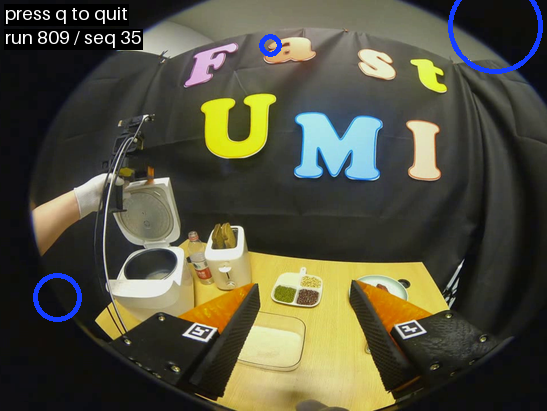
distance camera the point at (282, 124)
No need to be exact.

approx. 677 millimetres

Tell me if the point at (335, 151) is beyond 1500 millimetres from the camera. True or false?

false

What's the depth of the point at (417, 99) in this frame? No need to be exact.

approx. 500 millimetres

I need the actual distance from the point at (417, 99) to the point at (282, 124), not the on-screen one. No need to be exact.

approx. 649 millimetres

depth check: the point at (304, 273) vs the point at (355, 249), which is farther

the point at (355, 249)

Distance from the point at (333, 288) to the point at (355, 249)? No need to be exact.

approx. 291 millimetres

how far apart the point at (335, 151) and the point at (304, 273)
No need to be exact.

approx. 541 millimetres

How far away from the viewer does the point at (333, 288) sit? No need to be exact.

approx. 530 millimetres

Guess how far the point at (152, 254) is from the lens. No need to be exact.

approx. 508 millimetres

